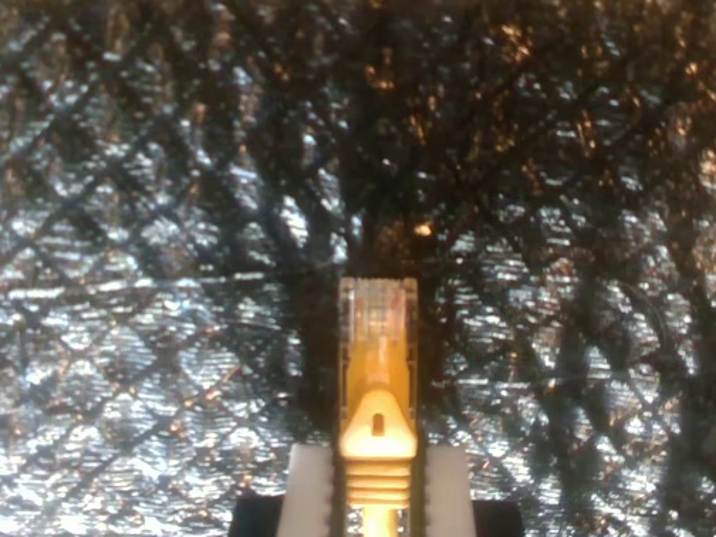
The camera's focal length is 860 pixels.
- please estimate depth for the black mat at (94,226)
Give it in centimetres. Round it.
- 12 centimeters.
- What's the depth of point (611,7) in this frame? Give it in centimetres. Round it.
- 11 centimeters.
- So how far away from us is point (610,293) in this picture? Give it in centimetres. Round it.
- 13 centimeters.
- point (681,43) further from lens than point (544,446)
- No.
- Depth estimate for point (78,392), please. Give it in centimetres. Round it.
- 14 centimeters.
- Need depth of point (608,152) from the camera. Give it in centimetres. Round it.
- 12 centimeters.
- In this picture, how far from the camera is point (452,77)? Give it in centimetres. Round it.
- 12 centimeters.
